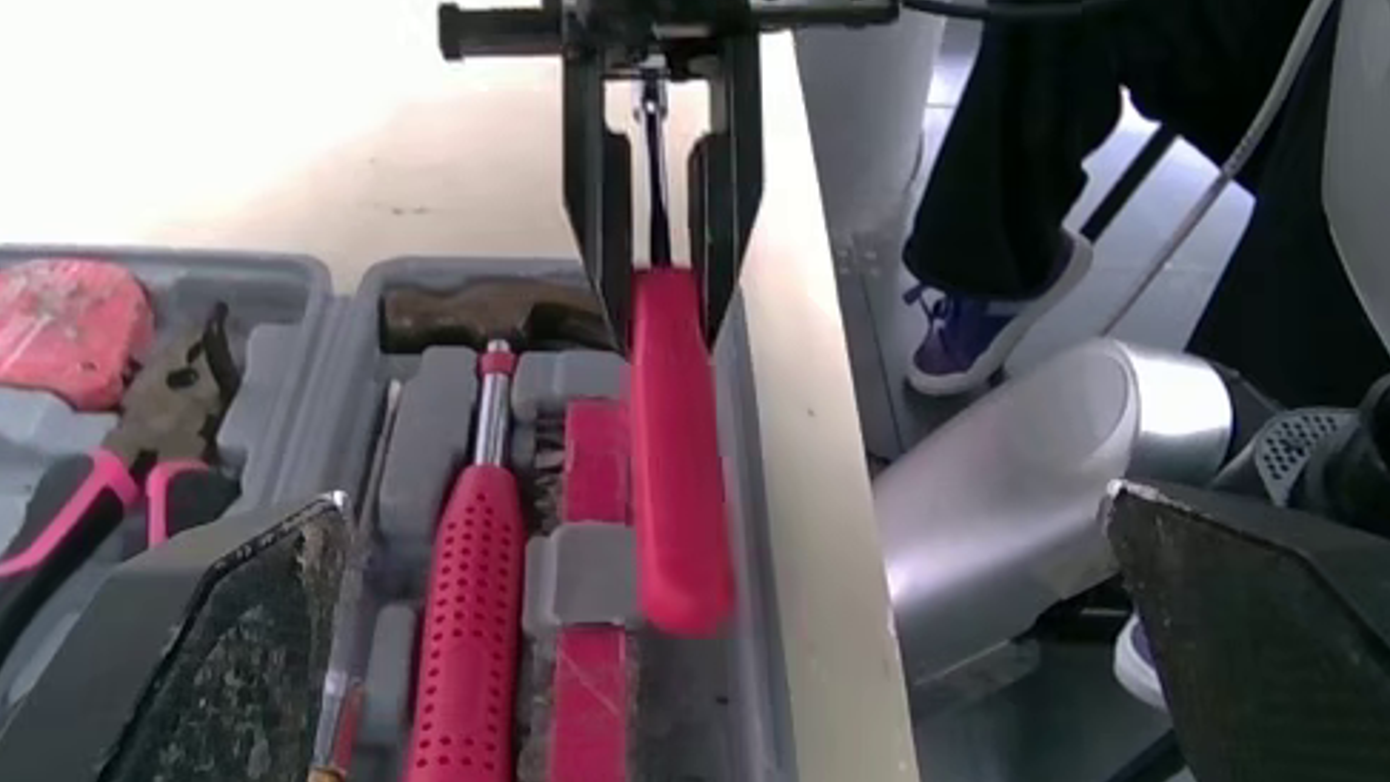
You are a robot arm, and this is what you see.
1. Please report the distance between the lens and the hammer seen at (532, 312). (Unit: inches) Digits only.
13
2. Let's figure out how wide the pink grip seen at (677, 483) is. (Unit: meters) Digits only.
0.02
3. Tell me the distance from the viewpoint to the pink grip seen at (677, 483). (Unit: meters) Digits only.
0.23
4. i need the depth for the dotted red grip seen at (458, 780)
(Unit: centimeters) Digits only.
22
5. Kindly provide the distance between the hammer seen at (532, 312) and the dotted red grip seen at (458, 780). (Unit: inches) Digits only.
6
